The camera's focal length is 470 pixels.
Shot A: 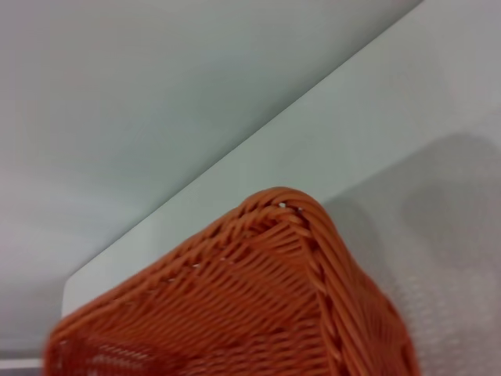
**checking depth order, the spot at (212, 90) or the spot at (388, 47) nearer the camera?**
spot at (388, 47)

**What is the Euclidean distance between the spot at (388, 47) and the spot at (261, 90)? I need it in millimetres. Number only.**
112

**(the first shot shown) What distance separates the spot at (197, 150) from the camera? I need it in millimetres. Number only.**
470

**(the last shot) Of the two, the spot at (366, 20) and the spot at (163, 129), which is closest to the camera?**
spot at (366, 20)

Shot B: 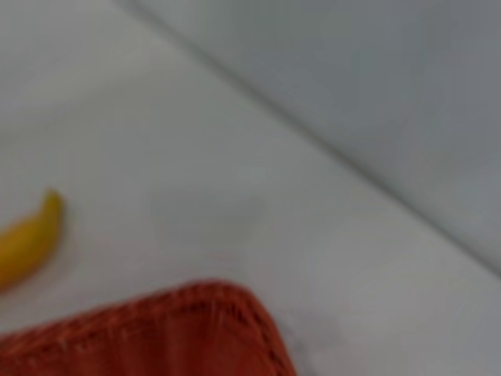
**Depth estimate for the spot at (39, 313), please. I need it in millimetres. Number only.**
341

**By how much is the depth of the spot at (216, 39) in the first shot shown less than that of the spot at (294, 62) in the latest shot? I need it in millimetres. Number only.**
75

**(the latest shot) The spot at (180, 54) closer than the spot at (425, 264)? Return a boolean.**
False

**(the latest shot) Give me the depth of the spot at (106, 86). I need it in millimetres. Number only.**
496

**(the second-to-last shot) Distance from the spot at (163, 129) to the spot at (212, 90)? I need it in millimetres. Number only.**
68

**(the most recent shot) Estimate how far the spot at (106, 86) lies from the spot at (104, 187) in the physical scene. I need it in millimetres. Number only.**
134

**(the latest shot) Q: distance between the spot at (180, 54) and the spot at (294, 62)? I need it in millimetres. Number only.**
163

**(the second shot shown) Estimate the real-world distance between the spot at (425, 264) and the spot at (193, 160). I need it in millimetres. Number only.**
223

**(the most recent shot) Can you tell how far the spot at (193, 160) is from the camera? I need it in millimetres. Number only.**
442

